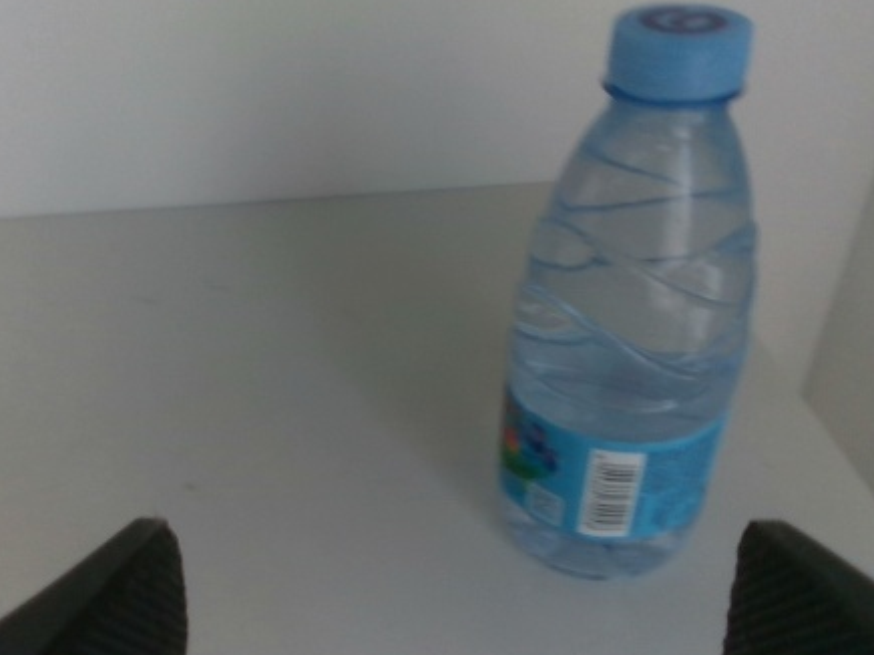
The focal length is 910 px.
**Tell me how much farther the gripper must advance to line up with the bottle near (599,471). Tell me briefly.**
Looking down the gripper's axis, the fingertips are behind the bottle near (599,471) by 11.9 cm.

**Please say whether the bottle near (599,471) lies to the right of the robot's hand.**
yep

